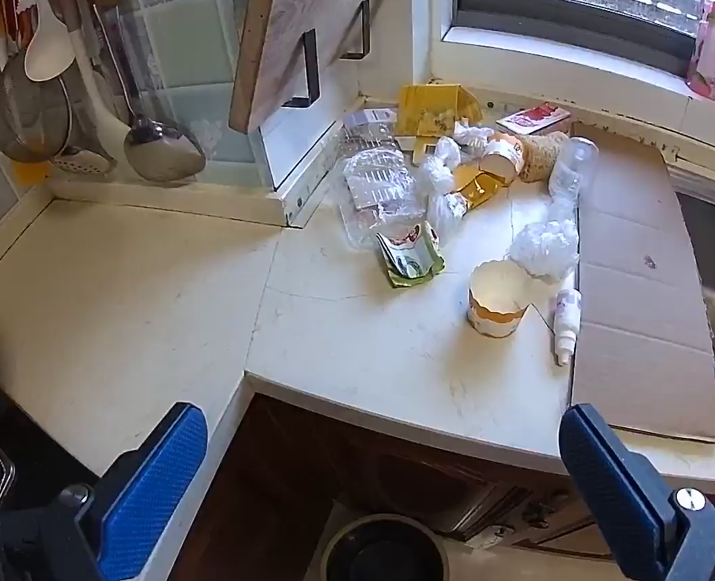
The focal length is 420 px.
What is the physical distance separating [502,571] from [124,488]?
1.038 meters

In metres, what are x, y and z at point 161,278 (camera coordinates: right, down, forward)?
(-0.229, -0.014, 0.453)

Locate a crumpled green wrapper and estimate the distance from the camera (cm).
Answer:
[411, 255], 41.7 cm

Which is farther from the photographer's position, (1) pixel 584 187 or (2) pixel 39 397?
(1) pixel 584 187

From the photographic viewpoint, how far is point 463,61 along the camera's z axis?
23.90 inches

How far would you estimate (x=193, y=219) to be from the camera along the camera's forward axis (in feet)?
1.689

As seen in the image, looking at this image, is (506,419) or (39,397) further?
(39,397)

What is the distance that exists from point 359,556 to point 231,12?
101.3cm

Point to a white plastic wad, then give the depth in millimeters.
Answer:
[544, 248], 381 millimeters

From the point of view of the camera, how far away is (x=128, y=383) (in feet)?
1.201

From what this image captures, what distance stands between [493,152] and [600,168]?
183 millimetres

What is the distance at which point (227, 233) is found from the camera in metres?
0.490

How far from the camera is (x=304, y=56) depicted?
0.361 metres

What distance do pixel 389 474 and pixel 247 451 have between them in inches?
7.57

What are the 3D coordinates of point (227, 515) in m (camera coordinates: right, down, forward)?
(-0.156, 0.263, 0.427)

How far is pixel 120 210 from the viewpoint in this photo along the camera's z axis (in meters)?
0.556

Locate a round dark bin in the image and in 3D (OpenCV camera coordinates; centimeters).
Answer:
(384, 570), at (5.4, 64.2, 80.9)

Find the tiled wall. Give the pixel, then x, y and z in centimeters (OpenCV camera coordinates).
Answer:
[176,37], at (-18.5, -25.1, 33.7)

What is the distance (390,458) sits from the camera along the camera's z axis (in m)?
0.455

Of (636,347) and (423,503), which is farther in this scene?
(423,503)

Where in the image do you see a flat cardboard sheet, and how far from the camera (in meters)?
[639,291], 0.369 meters

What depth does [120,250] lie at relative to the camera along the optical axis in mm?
495

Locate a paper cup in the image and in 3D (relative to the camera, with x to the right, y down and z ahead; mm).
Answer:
(498,299), at (125, 8, 361)
